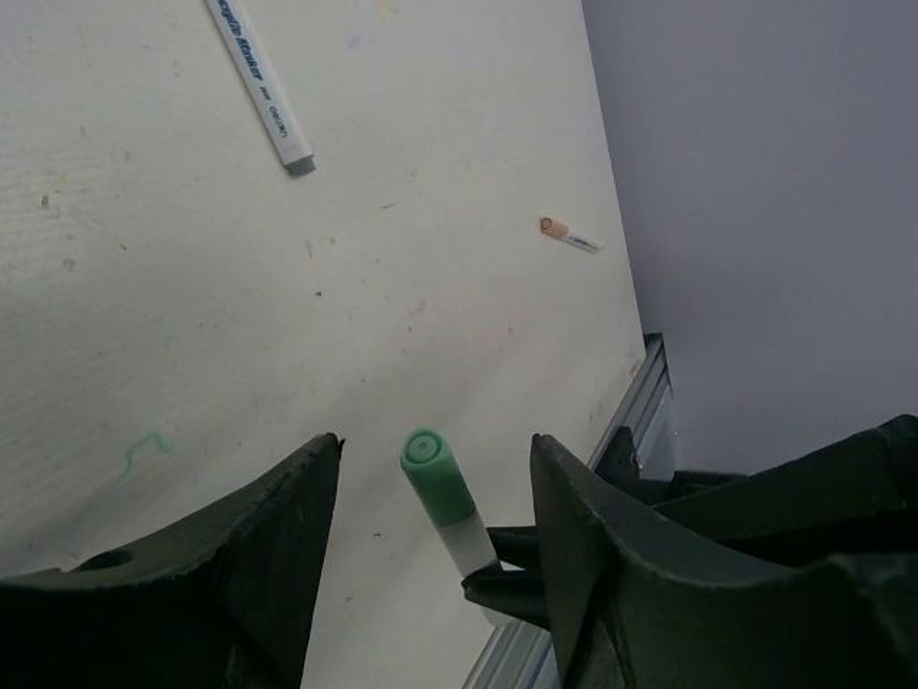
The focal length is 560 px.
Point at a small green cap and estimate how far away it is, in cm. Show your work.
Location: (428, 462)
Edges: (415, 488), (456, 465)
Size in the image = √((456 − 415)² + (488 − 465)²) = 47 px
Physical size ≈ 1.2 cm
Distance = focal length × physical size / size in the image = 560 × 1.2 / 47 = 14.3 cm
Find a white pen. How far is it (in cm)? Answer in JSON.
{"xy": [284, 135], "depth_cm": 23.3}
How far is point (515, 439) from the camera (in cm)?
40.0
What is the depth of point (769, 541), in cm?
14.0
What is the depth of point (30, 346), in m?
0.160
